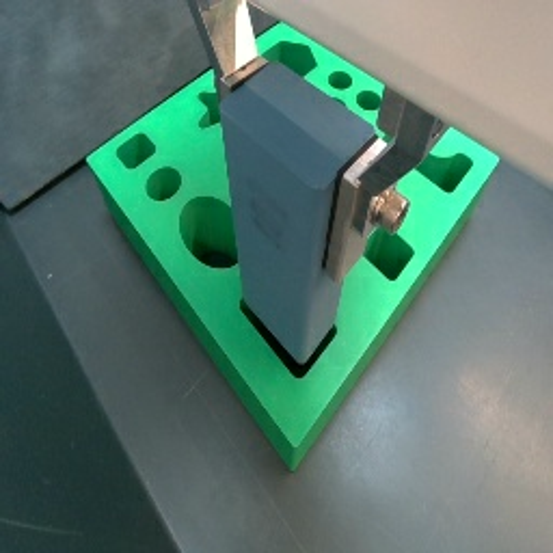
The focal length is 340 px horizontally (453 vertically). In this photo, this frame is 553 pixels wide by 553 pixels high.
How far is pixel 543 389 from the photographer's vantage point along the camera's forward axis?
0.23 meters

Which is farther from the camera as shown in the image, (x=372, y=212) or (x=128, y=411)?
(x=128, y=411)

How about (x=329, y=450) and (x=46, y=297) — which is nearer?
(x=329, y=450)

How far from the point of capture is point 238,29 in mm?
126

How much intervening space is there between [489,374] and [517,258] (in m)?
0.09

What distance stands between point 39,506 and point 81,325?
13.6 cm

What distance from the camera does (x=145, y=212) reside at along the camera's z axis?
23.9 cm

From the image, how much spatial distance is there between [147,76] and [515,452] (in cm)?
39.9

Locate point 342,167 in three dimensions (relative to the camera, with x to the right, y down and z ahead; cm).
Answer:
(2.3, -2.7, 10.8)

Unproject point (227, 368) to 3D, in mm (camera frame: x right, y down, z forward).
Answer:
(-26, 41, 208)

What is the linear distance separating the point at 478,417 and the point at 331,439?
0.10m

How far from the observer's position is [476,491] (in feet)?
0.67

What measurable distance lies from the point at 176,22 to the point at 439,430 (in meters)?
0.38

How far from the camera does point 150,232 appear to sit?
0.23m

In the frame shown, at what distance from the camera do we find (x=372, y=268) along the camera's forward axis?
0.706ft

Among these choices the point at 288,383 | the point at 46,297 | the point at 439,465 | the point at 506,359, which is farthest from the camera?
the point at 46,297

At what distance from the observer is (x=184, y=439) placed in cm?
22.0

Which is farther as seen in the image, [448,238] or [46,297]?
[46,297]

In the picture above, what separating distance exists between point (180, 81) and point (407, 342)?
1.010ft

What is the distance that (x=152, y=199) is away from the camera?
0.24 m

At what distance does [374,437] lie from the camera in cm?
21.8

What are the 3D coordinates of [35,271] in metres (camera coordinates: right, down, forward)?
(-0.196, -0.005, 0.280)

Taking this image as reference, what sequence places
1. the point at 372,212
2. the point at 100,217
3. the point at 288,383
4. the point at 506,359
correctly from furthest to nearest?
the point at 100,217 > the point at 506,359 > the point at 288,383 > the point at 372,212
